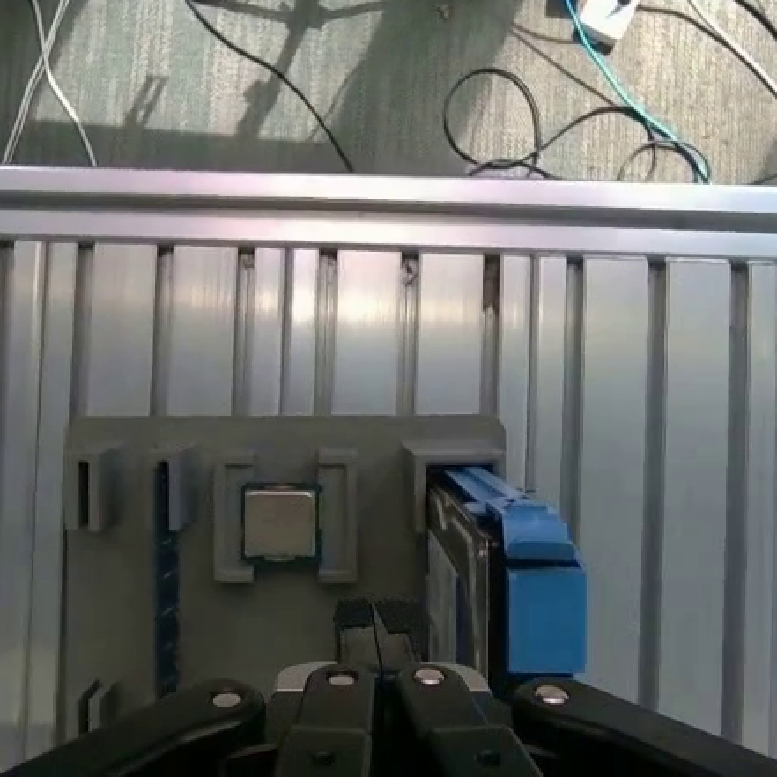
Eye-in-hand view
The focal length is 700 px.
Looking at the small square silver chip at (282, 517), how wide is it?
33 mm

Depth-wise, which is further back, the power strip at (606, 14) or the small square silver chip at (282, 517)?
the power strip

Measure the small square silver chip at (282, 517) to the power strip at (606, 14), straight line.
1176 mm

